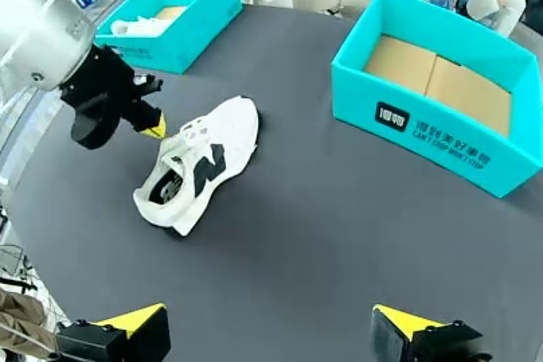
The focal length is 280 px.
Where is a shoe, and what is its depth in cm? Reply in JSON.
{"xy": [213, 148], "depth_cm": 46.6}
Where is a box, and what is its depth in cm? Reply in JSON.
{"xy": [448, 90], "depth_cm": 48.0}
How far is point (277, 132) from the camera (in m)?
0.526
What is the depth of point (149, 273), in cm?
49.1
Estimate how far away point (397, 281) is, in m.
0.405
